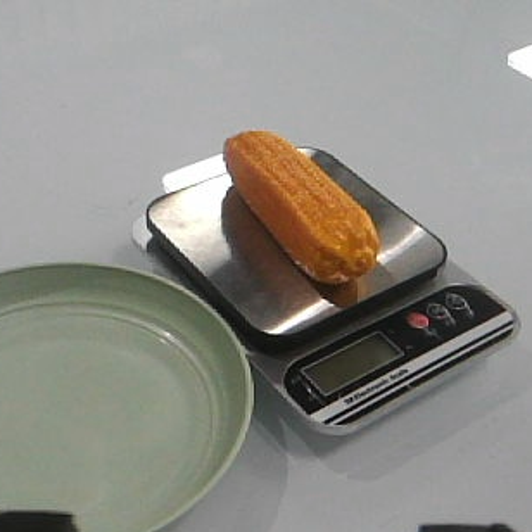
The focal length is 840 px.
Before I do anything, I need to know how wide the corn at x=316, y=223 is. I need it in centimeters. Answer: Around 4.4 cm
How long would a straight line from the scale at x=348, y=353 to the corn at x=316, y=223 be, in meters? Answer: Around 0.069 m
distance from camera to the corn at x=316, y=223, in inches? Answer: Around 17.1 in
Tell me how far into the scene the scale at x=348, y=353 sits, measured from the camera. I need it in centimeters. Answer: Around 44.3 cm
